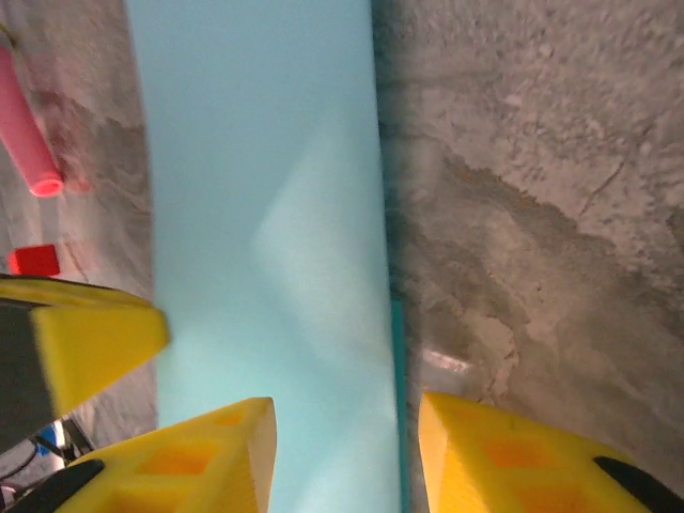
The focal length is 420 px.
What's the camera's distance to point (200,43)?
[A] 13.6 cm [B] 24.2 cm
A

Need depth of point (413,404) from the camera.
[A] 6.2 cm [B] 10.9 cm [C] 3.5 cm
B

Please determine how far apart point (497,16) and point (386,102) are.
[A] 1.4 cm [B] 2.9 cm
B

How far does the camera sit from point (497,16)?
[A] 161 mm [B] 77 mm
B

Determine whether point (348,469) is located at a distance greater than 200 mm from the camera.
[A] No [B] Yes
A

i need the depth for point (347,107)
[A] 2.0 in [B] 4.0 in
B

